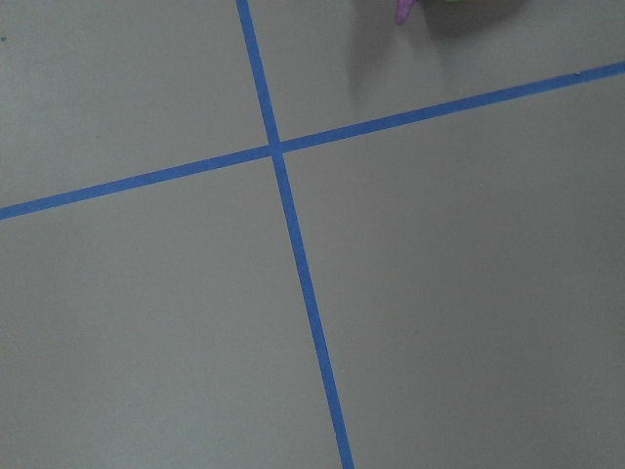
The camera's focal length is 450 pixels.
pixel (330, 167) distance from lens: 402 millimeters.
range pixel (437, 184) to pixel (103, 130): 303 millimeters.
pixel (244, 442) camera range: 408 millimeters.
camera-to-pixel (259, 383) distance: 406 millimeters.
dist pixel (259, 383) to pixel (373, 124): 252 millimeters.
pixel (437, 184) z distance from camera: 400 millimeters.
